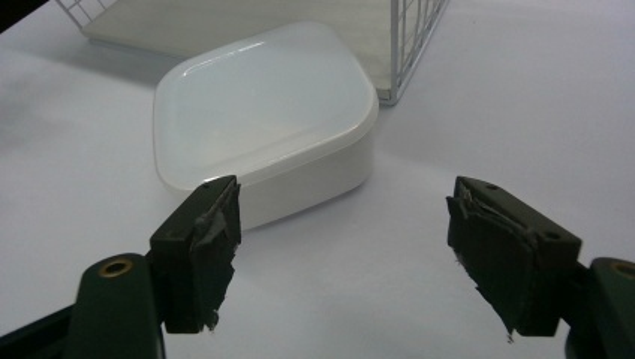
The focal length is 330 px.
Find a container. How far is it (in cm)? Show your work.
Pixel: (261, 127)
Edges: (156, 165), (374, 89)
Size in pixels = √((374 - 156)² + (165 - 89)²) = 231 px
Real size ≈ 12.3 cm
Depth = focal length × real size / size in pixels = 330 × 12.3 / 231 = 17.6 cm
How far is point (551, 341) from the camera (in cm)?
15.0
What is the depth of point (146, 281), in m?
0.062
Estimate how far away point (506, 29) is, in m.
0.271
